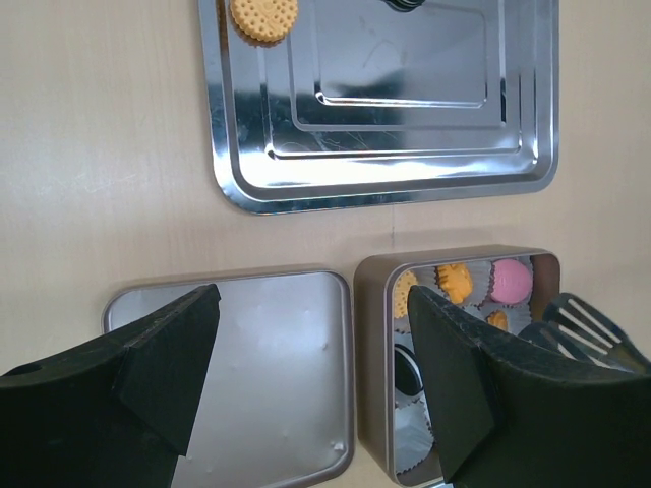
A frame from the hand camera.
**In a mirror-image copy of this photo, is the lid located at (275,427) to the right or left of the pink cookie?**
right

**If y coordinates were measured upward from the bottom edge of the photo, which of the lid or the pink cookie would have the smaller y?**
the lid

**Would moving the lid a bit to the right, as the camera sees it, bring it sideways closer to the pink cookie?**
yes

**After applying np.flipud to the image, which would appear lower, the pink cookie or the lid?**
the pink cookie

